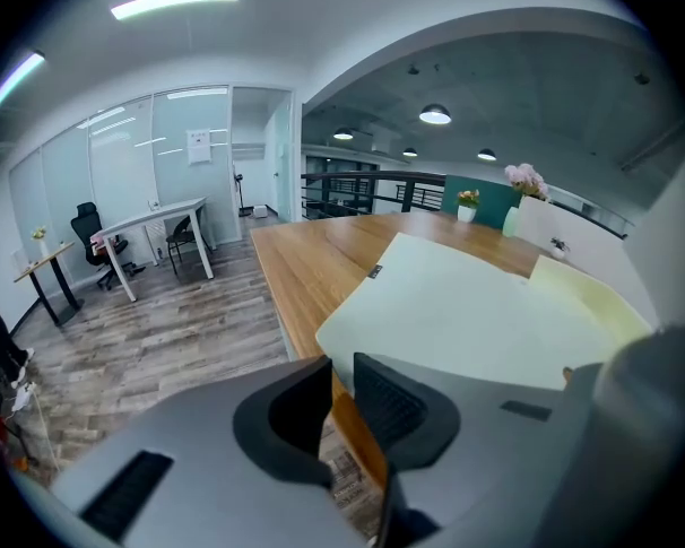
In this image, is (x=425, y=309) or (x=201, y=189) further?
(x=201, y=189)

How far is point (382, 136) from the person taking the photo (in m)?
4.394

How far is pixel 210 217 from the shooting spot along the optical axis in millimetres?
2041

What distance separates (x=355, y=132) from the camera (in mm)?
4175

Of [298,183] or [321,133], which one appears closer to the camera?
[298,183]

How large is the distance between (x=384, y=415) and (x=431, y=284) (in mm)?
187

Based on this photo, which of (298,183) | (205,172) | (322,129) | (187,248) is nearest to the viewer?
(205,172)

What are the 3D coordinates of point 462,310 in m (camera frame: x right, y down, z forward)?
(0.134, 0.041, 0.165)

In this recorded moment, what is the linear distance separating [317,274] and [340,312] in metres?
0.085

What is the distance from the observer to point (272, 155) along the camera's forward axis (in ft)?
10.437

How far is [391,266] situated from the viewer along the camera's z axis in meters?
0.259

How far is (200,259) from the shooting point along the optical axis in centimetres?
181.1

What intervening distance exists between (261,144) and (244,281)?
4.465 metres

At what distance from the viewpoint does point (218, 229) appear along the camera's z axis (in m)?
2.184

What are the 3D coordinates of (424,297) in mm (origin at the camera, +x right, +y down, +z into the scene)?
(98, 29, 191)

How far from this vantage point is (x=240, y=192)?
4.008m

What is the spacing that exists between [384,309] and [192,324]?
1365 mm
